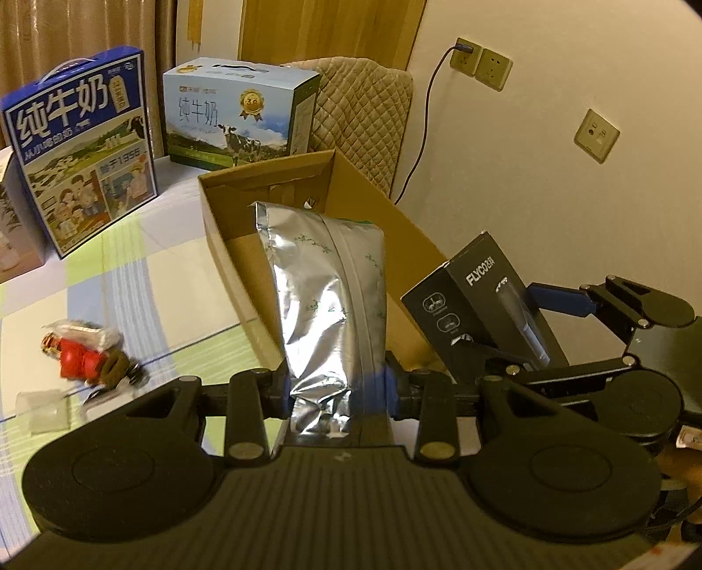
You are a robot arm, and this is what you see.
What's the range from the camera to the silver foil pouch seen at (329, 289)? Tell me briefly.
Close to 12.4 centimeters.
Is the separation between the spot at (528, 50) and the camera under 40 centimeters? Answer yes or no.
no
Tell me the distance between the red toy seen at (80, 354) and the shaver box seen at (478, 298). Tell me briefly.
Roughly 41.4 centimeters in a straight line.
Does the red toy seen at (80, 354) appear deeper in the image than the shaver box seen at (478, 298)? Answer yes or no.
yes
